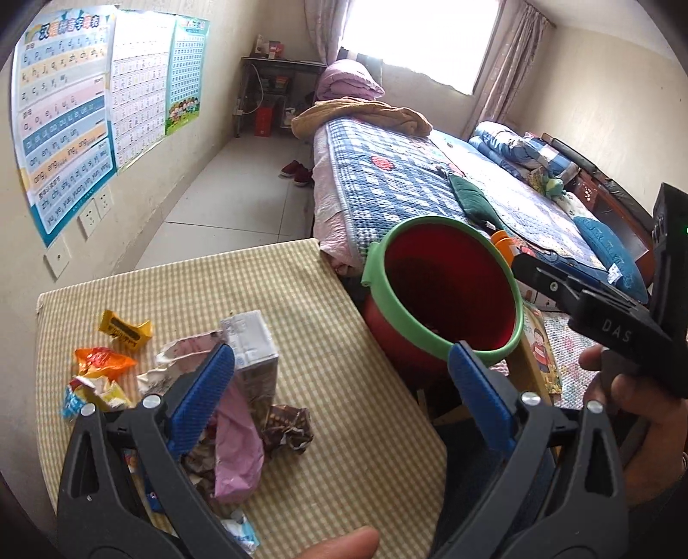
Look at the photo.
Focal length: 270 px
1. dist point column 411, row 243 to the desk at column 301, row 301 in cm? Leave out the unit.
19.9
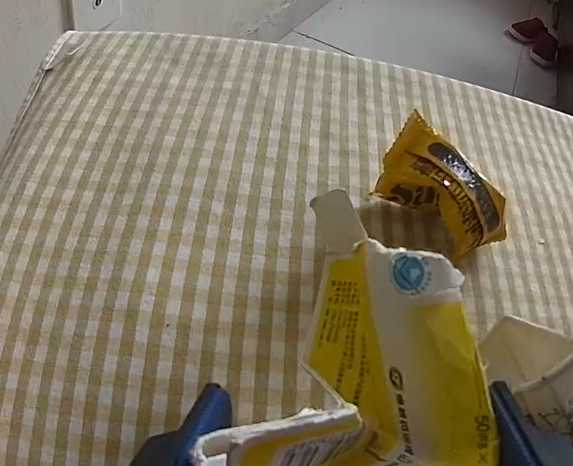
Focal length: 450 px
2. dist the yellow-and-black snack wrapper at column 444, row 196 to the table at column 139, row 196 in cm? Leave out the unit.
13.0
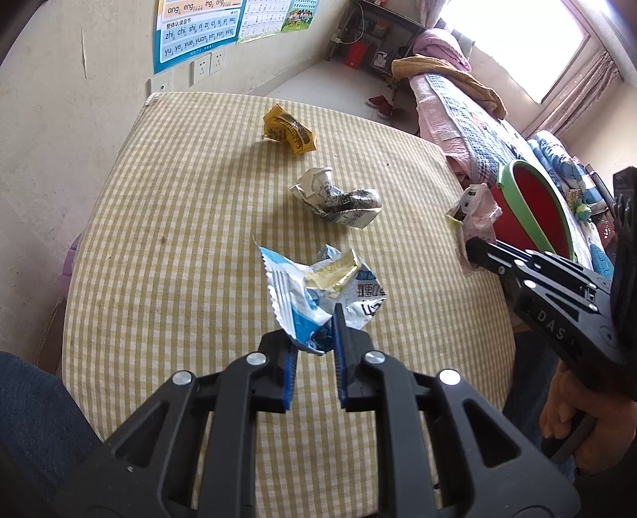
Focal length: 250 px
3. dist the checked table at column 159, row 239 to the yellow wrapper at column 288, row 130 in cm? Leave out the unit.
17.7
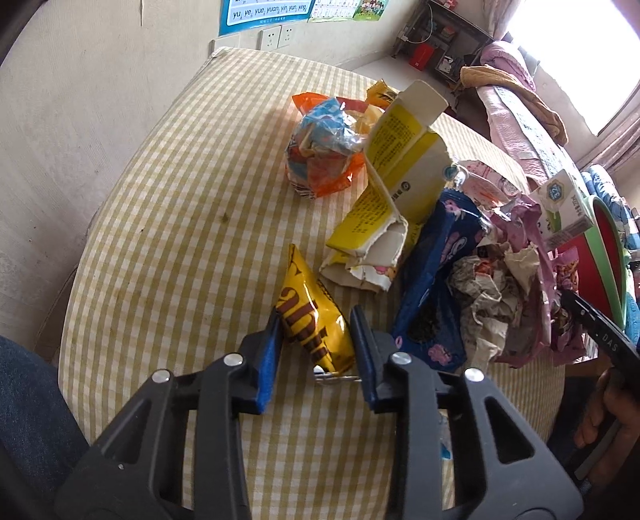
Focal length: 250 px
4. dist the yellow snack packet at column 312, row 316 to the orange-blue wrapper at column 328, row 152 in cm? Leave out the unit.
8.0
